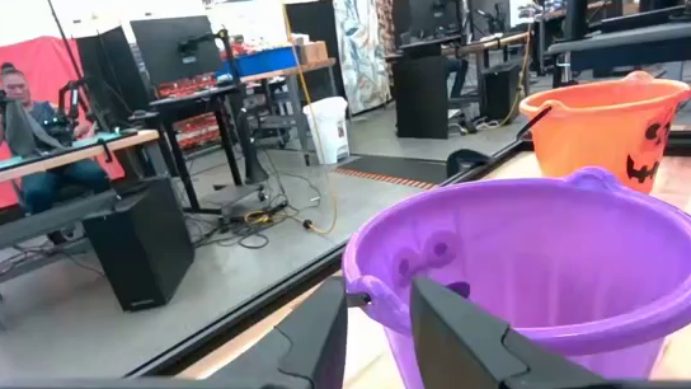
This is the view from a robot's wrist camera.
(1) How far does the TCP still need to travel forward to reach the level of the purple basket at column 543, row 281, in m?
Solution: 0.148
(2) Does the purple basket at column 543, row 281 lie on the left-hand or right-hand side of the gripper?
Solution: right
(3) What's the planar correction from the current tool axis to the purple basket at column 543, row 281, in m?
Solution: 0.124 to the right, 0.076 down
